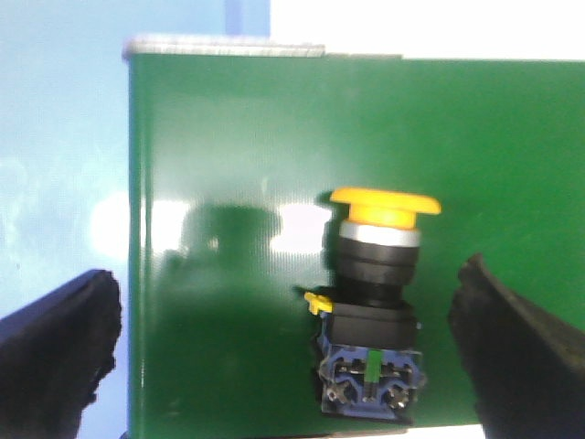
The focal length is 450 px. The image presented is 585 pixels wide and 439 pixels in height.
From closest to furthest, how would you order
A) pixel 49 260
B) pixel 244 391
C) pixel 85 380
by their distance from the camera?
1. pixel 85 380
2. pixel 244 391
3. pixel 49 260

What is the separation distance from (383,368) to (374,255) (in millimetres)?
37

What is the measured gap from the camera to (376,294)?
15.7cm

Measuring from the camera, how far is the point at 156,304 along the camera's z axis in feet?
0.58

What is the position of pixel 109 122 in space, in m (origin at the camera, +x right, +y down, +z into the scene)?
(-0.097, -0.041, 0.239)

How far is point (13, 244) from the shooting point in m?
0.23

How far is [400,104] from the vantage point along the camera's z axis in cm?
18.8

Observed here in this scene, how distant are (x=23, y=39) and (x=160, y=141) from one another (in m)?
0.12

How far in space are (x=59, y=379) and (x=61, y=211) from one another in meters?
0.18

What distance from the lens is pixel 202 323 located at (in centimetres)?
17.7

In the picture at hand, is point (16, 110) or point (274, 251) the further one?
point (16, 110)

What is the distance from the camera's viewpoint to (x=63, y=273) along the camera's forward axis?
0.763 feet

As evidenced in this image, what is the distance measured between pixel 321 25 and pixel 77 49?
13.0 centimetres

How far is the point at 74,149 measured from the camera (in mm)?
237

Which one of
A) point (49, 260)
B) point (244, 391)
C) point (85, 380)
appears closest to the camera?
point (85, 380)

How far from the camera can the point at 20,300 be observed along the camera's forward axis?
0.23 m

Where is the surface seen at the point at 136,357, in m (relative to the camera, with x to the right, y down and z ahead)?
(-0.061, 0.061, 0.175)

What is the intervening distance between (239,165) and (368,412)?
10.1 centimetres

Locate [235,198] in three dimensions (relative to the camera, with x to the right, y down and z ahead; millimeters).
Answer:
(-23, 0, 180)

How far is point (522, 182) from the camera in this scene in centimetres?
19.1

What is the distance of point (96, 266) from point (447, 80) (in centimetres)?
19.3

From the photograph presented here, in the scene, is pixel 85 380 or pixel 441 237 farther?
pixel 441 237

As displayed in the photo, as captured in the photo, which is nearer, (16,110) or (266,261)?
(266,261)
